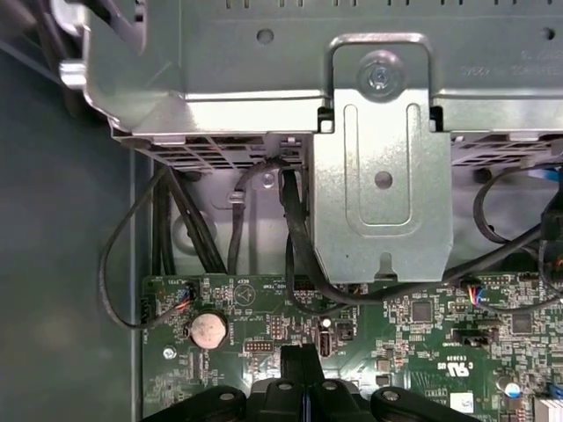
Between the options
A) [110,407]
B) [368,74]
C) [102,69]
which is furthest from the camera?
[110,407]

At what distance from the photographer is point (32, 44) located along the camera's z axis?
11.9 centimetres

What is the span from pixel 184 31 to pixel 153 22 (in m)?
0.028

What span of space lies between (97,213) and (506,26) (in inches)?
7.17

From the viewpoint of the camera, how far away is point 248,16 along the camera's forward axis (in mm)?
123

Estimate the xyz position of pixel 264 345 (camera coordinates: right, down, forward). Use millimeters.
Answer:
(-9, 76, 201)

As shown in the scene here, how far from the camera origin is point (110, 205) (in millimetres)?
173

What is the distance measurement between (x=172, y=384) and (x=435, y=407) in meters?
0.156

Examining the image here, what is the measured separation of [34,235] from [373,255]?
12.0 centimetres

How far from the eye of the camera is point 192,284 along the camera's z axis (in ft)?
0.625

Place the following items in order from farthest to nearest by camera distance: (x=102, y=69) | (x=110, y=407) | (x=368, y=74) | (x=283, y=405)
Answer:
(x=110, y=407)
(x=368, y=74)
(x=283, y=405)
(x=102, y=69)

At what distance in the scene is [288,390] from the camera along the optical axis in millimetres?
103

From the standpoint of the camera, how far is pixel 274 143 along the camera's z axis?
140 millimetres

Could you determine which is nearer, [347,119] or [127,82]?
[127,82]

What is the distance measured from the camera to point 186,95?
122 mm

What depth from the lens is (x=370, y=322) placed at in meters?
0.201

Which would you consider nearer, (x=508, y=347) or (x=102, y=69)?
(x=102, y=69)

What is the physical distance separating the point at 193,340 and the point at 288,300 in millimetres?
59

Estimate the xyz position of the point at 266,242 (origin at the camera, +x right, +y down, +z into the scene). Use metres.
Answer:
(-0.008, 0.017, 0.217)

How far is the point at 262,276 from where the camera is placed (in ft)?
0.667

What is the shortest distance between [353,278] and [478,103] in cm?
7.7

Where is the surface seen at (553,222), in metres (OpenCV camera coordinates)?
(0.120, 0.004, 0.151)

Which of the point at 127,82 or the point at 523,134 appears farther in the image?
the point at 523,134
